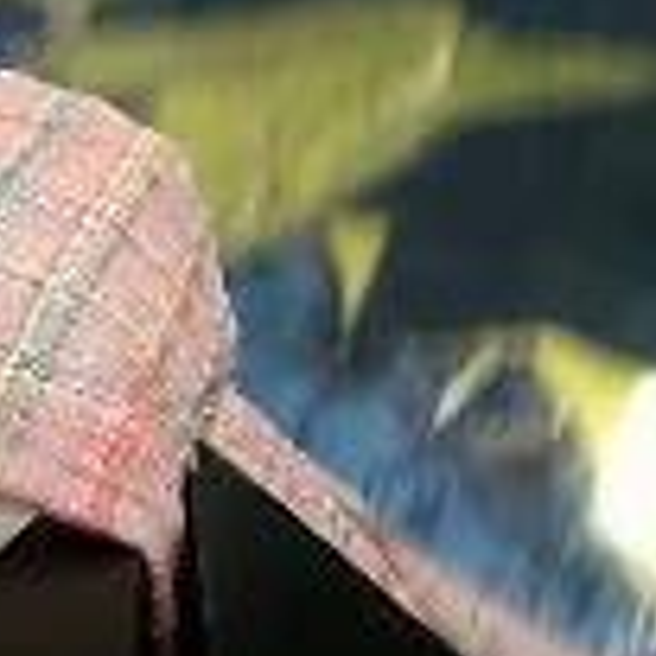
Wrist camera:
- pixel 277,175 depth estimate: 75.8 centimeters
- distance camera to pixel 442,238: 72.9 centimeters
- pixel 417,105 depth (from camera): 77.2 centimeters
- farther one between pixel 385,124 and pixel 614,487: pixel 385,124
